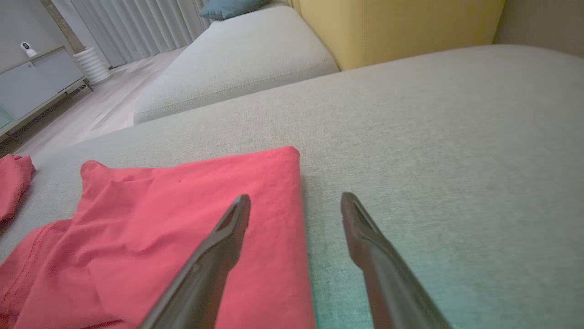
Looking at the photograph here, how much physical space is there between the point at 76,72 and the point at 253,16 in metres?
2.444

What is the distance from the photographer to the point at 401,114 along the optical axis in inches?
8.92

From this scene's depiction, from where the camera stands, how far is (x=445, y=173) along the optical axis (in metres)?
0.165

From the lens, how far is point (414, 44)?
1.452ft

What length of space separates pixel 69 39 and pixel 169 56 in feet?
3.522

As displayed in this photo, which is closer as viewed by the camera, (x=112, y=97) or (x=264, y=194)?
(x=264, y=194)

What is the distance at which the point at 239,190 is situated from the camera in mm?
154

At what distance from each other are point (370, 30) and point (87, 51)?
3.507 meters

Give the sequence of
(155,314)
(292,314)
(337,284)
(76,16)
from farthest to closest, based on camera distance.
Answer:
1. (76,16)
2. (337,284)
3. (292,314)
4. (155,314)

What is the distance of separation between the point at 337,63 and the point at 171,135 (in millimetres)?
474

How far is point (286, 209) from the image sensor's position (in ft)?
0.462

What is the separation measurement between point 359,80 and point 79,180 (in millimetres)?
387

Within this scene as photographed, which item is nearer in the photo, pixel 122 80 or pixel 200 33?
pixel 122 80

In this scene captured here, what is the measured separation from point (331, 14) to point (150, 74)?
8.150 feet

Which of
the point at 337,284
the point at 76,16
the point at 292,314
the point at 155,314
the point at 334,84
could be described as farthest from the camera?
the point at 76,16

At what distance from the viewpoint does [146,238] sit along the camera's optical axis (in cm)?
14.3

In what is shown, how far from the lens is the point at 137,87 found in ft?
6.880

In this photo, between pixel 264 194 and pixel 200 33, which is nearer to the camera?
pixel 264 194

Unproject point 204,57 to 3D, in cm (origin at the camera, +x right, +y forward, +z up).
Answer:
(-26.1, 65.6, 36.8)

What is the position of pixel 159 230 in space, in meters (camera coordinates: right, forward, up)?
(-0.086, 0.145, -0.031)

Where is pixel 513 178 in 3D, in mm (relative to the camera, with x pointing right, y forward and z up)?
(155, 152, 3)

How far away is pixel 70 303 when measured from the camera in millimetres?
124

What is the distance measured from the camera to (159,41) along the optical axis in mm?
3147
